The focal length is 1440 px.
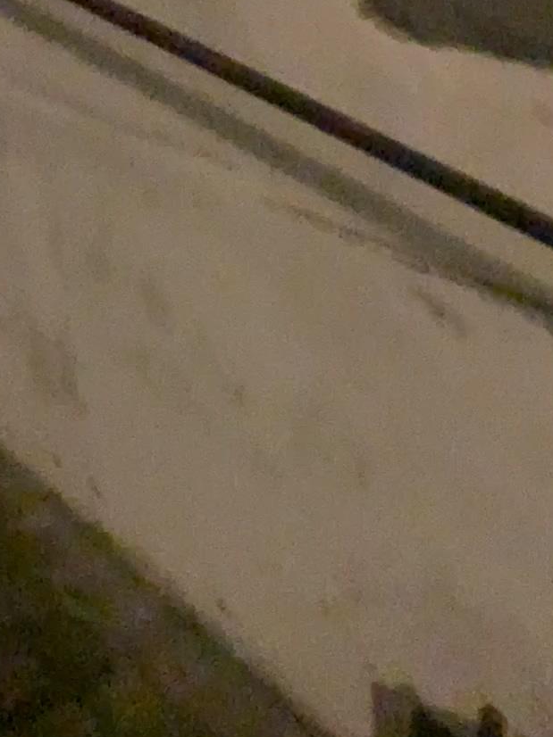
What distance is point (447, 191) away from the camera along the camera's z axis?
1.43 m

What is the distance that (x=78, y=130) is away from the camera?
187 centimetres

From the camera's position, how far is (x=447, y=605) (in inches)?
62.0

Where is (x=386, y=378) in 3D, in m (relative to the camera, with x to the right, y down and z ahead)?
(0.12, 0.01, 1.55)

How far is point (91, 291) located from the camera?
191cm

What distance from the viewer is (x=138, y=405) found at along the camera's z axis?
1.89 m

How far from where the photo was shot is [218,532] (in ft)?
6.02

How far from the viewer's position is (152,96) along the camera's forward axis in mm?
1748

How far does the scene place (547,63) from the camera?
132 centimetres

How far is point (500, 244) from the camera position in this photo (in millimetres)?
1402
